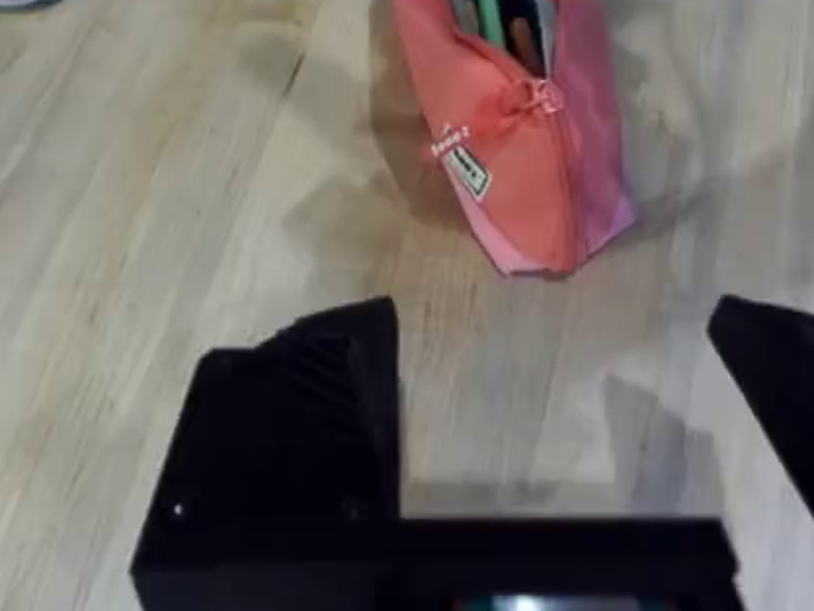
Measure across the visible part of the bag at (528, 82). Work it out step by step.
Physical size ≈ 9.2 cm
Edge pixels: (420, 100), (610, 70)
Size in pixels = √((610 − 420)² + (100 − 70)²) = 192 px
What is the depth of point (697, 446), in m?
0.333
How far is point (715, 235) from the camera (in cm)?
37.0
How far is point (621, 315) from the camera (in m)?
0.357
